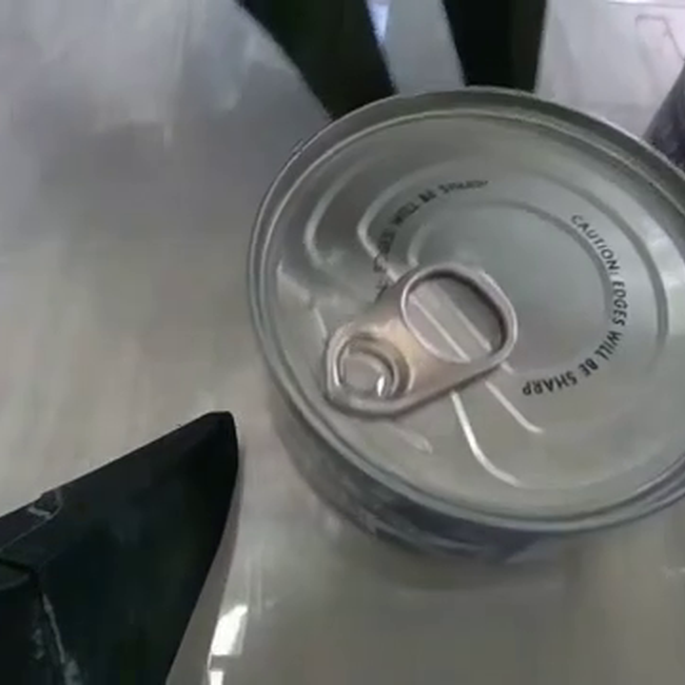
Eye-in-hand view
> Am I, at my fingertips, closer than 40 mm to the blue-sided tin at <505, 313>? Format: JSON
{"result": true}
